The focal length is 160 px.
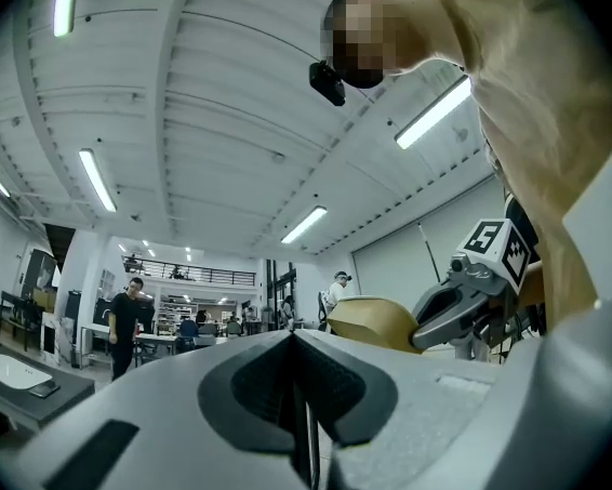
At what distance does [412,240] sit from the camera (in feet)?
9.750

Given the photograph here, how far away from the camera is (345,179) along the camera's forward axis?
2274mm

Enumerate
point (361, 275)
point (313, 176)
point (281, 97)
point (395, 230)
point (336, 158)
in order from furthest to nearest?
point (361, 275), point (395, 230), point (313, 176), point (336, 158), point (281, 97)

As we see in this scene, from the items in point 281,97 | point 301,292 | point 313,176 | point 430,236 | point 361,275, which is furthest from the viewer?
point 301,292

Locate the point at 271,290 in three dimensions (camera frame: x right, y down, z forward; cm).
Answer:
(-96.6, 130.7, 449.6)

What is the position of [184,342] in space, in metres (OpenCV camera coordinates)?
(-2.762, 2.264, 2.829)

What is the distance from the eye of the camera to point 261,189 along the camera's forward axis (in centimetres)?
225.8

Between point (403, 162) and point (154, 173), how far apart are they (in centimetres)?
328.8

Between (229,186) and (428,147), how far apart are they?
9.344 ft

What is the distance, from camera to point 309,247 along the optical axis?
4.294 metres

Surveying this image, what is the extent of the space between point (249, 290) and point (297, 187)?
128.69 inches

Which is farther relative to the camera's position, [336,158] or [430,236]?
[430,236]

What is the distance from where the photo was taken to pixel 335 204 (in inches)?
110.61

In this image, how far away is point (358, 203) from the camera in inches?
112.39

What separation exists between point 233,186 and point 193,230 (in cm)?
163.2

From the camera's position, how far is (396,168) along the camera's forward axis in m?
2.148

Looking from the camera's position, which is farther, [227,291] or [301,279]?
[301,279]

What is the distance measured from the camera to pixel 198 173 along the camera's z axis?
177.1 centimetres

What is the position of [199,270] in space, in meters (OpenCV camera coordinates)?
(-2.970, 0.731, 3.991)

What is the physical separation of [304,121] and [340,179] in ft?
3.282

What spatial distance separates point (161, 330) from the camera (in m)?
2.246

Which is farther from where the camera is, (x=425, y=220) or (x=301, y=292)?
(x=301, y=292)

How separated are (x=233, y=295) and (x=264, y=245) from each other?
1887mm
